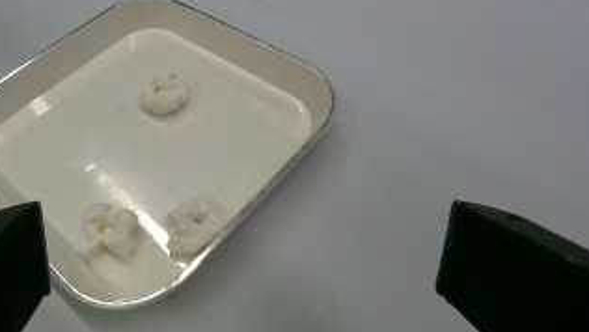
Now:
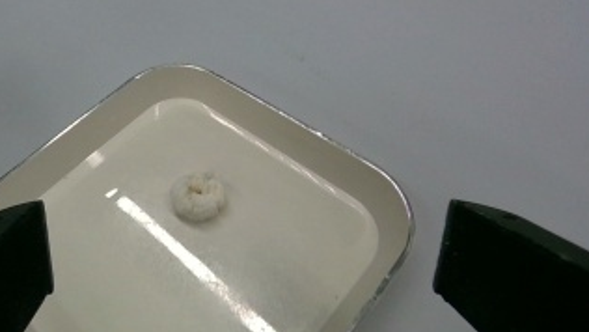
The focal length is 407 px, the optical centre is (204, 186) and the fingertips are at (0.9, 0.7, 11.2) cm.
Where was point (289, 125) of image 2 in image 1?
[240, 39]
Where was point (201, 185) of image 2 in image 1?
[166, 84]
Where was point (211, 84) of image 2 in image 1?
[178, 13]
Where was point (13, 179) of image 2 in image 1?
[0, 89]
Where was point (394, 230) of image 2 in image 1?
[320, 109]
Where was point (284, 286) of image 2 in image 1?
[232, 158]
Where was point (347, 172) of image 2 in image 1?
[286, 74]
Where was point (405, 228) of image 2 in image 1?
[328, 105]
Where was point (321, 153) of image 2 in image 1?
[266, 61]
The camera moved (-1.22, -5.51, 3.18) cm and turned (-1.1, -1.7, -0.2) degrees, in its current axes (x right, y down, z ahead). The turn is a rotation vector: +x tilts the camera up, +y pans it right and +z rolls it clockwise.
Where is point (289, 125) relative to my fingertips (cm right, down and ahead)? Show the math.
Match in image 1: (240, 39)
Lens distortion: small
Without the rotation = (240, 39) rotated by (1.1, 1.7, 0.2) degrees = (253, 30)
Disparity in y = 30 - 125 = -95 px
Pixels from centre = 30 - 186 = -156 px
Depth = (focal length · move down - pixels from centre · move ahead) / disparity = (407 · (-5.51) - (-156) · 3.18) / (-95) = (-2242.57 - (-496.08)) / (-95) = -1746.49 / (-95) = 18.4 cm
Right of the camera = (x - centre x) · depth / focal length = (289 - 204) · 18.4 / 407 = 3.8 cm
Down from the camera = (y - centre y) · depth / focal length = (125 - 186) · 18.4 / 407 = -2.8 cm
From the fingertips = (right, down, depth) - fingertips = (3.8, -2.8, 18.4) - (0.9, 0.7, 11.2) = (2.9, -3.5, 7.2) cm
Between the fingers? no
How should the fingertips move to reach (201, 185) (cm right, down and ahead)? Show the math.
Match in image 1: (166, 84)
Lens distortion: small
Without the rotation = (166, 84) rotated by (1.1, 1.7, 0.2) degrees = (178, 76)
Disparity in y = 76 - 185 = -109 px
Pixels from centre = 76 - 186 = -110 px
Depth = (focal length · move down - pixels from centre · move ahead) / disparity = (407 · (-5.51) - (-110) · 3.18) / (-109) = (-2242.57 - (-349.8)) / (-109) = -1892.77 / (-109) = 17.4 cm
Right of the camera = (x - centre x) · depth / focal length = (201 - 204) · 17.4 / 407 = -0.1 cm
Down from the camera = (y - centre y) · depth / focal length = (185 - 186) · 17.4 / 407 = 0.0 cm
From the fingertips = (right, down, depth) - fingertips = (-0.1, 0.0, 17.4) - (0.9, 0.7, 11.2) = (-1.0, -0.7, 6.2) cm
Between the fingers? no
